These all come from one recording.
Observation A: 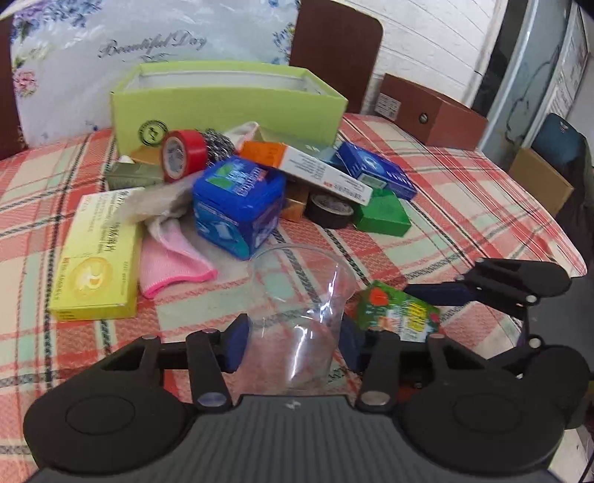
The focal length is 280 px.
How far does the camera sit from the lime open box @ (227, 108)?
The lime open box @ (227, 108) sits about 0.27 meters away.
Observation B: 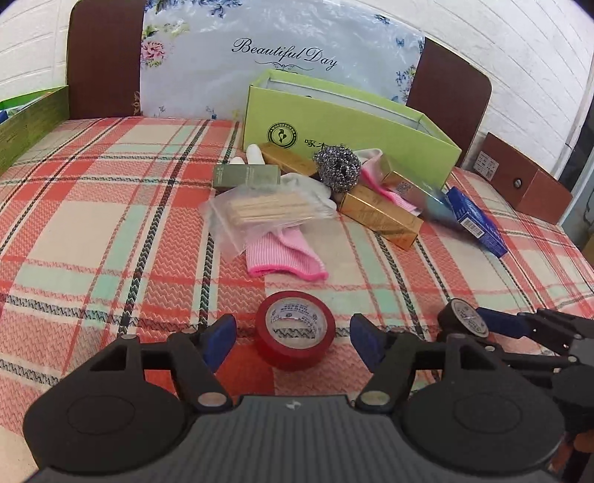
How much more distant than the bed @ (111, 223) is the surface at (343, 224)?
Close to 0.06 meters.
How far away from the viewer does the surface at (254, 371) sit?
About 0.14 meters.
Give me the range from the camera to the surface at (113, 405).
I'd say 0.05 meters.
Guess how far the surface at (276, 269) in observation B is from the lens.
I'd say 0.20 meters.
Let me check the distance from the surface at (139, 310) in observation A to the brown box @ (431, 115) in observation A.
Roughly 0.59 meters in a straight line.
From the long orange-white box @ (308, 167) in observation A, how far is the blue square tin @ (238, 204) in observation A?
It comes to 0.07 meters.
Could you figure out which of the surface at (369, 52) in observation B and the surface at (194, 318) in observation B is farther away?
The surface at (369, 52) in observation B lies farther out.
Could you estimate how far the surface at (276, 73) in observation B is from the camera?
The depth is 0.38 meters.
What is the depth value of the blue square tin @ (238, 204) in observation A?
About 0.18 meters.
